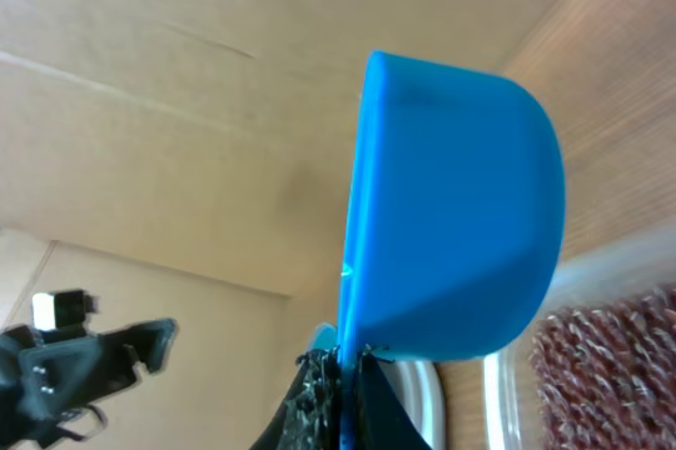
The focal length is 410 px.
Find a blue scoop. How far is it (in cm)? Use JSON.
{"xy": [457, 213], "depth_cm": 7.8}
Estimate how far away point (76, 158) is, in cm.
67.9
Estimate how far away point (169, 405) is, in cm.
103.9
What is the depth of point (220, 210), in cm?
77.9
